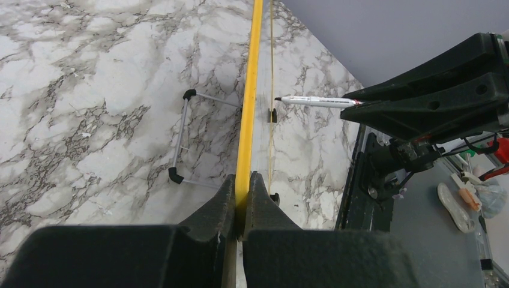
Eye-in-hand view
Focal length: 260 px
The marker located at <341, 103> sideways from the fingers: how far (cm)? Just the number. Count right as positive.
9.3
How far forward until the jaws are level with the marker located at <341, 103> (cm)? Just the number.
11.8
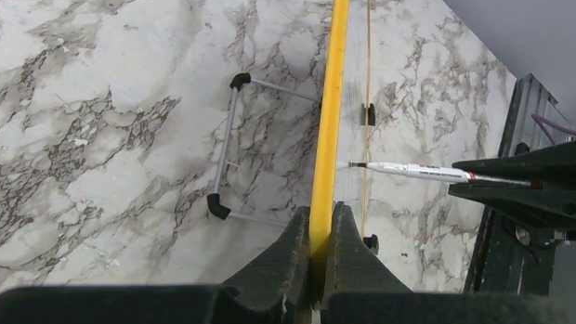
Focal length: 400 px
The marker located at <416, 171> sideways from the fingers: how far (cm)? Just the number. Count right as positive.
6.1
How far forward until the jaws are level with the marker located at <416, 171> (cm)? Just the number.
10.0
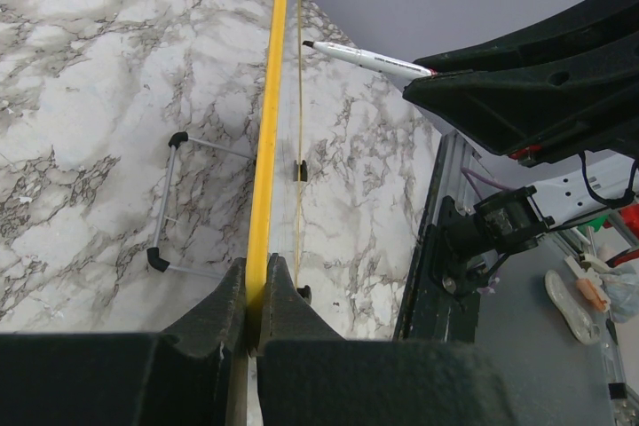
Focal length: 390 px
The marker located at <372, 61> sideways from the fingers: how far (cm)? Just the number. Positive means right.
6.5
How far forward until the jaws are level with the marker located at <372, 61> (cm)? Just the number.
14.0
